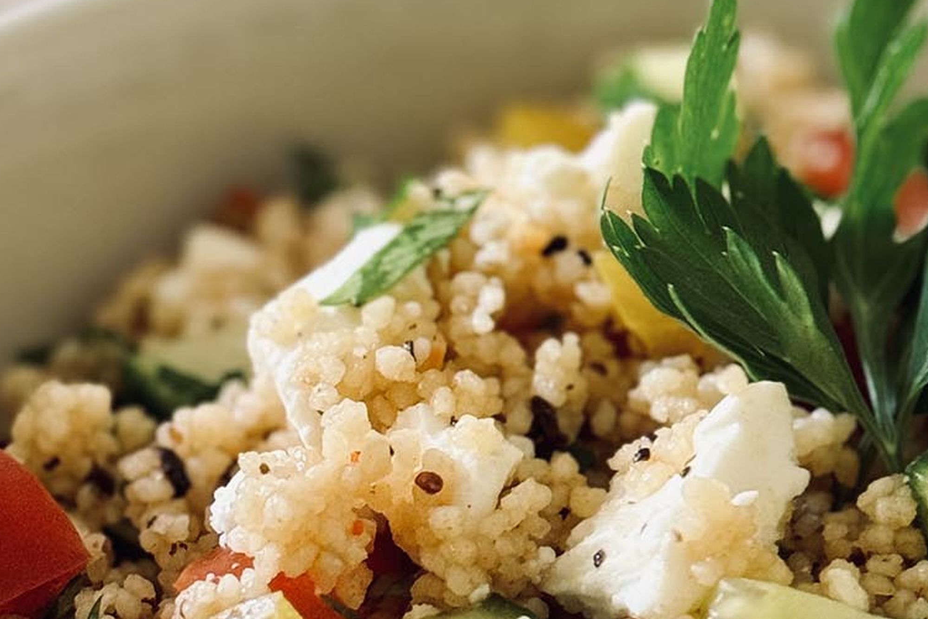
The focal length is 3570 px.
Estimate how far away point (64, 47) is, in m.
0.34
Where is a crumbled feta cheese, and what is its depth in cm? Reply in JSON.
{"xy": [690, 516], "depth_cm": 28.8}
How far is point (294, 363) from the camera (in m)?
0.30
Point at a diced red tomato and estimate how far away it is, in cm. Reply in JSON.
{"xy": [280, 585], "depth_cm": 29.4}
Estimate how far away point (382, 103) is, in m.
0.37
